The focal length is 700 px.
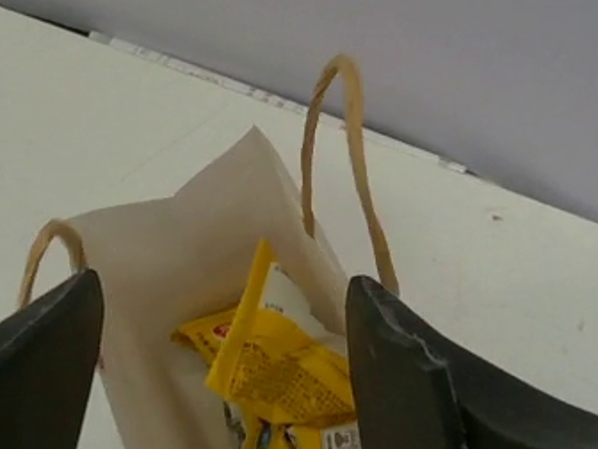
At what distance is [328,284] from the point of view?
0.267 meters

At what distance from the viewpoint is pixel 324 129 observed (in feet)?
1.621

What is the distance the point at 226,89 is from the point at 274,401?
0.290 meters

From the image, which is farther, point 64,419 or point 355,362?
point 355,362

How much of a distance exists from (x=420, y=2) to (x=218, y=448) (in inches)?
10.18

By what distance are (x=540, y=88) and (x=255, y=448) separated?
0.791ft

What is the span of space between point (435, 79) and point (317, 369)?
0.700ft

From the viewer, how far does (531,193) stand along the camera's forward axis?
464 millimetres

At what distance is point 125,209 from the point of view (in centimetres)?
24.4

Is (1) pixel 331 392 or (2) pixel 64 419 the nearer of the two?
(2) pixel 64 419

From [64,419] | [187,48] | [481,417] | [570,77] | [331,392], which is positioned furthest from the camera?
[187,48]

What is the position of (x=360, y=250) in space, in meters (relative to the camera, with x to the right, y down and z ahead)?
(0.039, 0.016, 0.450)

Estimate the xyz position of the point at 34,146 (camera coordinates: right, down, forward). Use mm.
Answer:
(-198, -58, 510)

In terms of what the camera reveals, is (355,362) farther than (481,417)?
Yes

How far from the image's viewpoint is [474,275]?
17.14 inches

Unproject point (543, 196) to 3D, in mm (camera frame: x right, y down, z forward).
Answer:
(157, -18, 459)

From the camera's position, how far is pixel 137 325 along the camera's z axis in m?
0.307

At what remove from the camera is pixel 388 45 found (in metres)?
0.417

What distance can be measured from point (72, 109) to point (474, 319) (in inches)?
12.93

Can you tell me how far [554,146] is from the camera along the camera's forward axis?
41.9cm

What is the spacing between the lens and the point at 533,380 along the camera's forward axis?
403 millimetres

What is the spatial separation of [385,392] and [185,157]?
0.401m

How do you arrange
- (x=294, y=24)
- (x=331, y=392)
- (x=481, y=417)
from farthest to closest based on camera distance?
(x=294, y=24), (x=331, y=392), (x=481, y=417)
